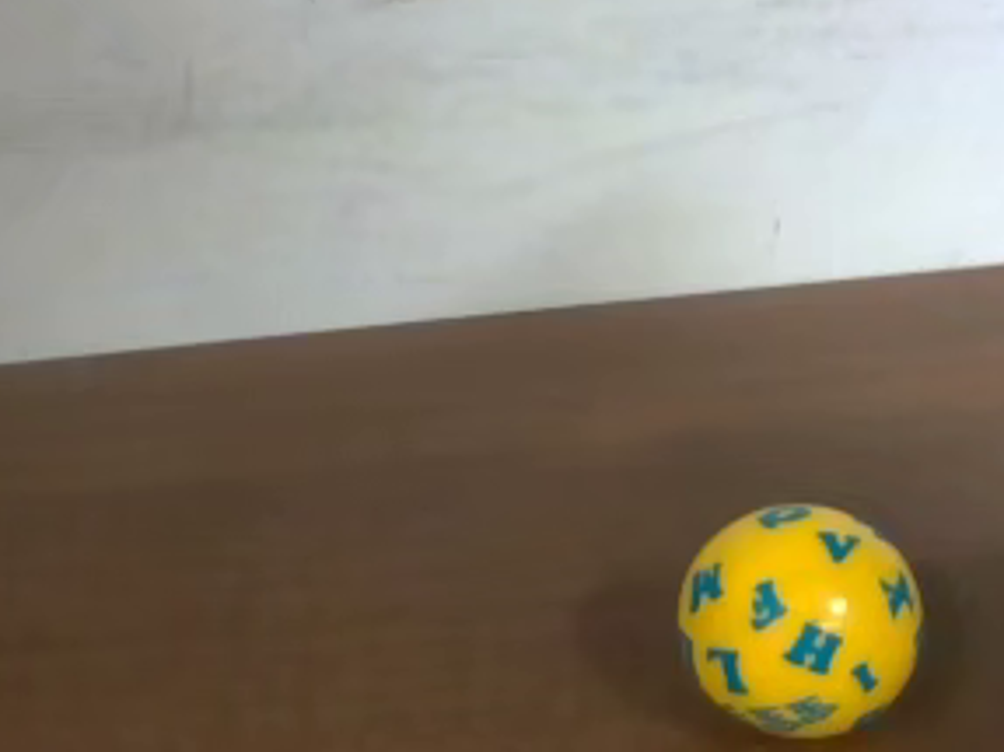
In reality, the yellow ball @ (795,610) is 6.7cm wide.
